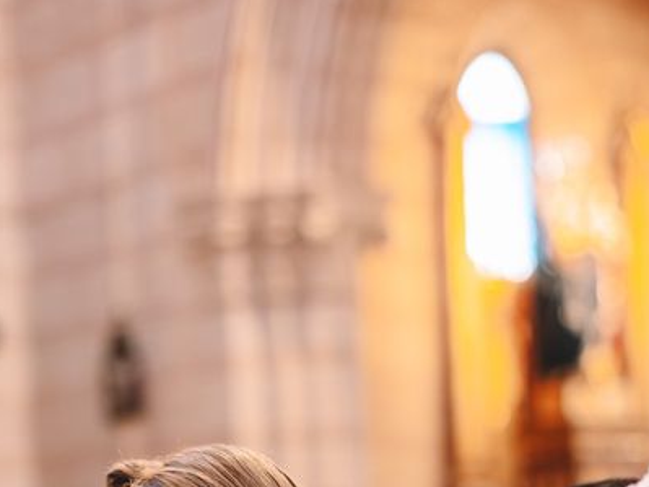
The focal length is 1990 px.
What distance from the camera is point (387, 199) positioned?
11276 millimetres

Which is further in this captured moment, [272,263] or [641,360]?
[641,360]

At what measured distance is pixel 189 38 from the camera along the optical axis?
1106 cm

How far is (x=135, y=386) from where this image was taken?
11.2m

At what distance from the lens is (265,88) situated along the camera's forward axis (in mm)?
10836

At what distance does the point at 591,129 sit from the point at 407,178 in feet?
5.73

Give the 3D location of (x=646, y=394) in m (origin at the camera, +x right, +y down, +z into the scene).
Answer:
(2.28, 1.07, 14.04)

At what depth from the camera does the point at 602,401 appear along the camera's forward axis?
45.2ft

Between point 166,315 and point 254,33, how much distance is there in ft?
5.38

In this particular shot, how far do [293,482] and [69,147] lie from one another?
371 inches

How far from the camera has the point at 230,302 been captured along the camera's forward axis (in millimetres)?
10708

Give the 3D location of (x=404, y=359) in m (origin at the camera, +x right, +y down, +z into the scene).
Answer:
(0.51, 0.75, 12.80)

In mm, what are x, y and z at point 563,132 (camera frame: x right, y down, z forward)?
(1686, -780, 14001)

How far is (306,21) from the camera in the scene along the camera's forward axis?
35.5ft

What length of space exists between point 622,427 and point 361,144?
11.9ft

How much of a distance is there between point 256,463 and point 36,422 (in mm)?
9657

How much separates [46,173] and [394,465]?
2.89 metres

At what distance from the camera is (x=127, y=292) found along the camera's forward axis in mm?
11382

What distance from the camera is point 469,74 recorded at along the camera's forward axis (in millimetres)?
13549

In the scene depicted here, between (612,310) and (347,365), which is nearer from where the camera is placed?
(347,365)
